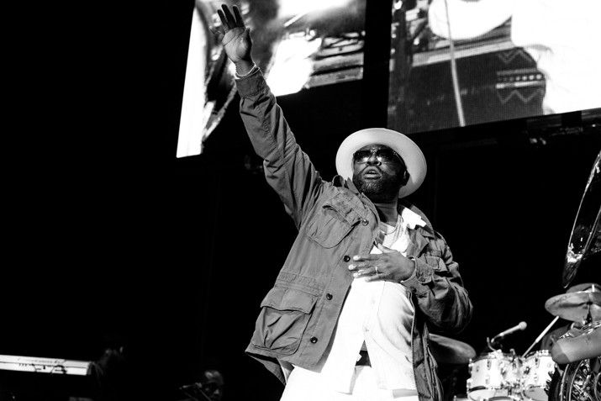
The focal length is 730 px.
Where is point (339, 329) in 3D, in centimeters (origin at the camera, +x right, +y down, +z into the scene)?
(13, 43, 241)

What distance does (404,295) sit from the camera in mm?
2541

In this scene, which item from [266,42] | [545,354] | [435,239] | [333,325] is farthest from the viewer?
[266,42]

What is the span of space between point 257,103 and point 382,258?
742mm

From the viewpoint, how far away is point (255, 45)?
6281 mm

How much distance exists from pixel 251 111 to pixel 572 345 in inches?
52.0

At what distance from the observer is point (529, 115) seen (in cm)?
510

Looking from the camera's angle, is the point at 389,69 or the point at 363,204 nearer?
the point at 363,204

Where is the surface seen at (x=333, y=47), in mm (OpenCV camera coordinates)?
(269, -1254, 5965)

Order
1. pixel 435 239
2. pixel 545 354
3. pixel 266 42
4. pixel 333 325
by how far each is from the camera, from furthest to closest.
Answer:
pixel 266 42
pixel 545 354
pixel 435 239
pixel 333 325

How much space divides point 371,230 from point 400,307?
29 cm

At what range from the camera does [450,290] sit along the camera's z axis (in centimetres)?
246

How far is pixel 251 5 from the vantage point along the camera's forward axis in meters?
6.43

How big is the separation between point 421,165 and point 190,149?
12.0ft

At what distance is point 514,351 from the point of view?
215 inches

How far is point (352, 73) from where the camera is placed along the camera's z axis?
586 centimetres

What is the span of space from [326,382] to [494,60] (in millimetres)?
3620

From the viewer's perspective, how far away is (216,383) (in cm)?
627

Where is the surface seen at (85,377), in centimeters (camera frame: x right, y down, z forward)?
(-182, 149, 614)

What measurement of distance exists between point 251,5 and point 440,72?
6.25 feet

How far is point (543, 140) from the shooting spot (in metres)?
5.40

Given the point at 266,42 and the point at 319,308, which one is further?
the point at 266,42

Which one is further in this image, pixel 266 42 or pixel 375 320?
pixel 266 42
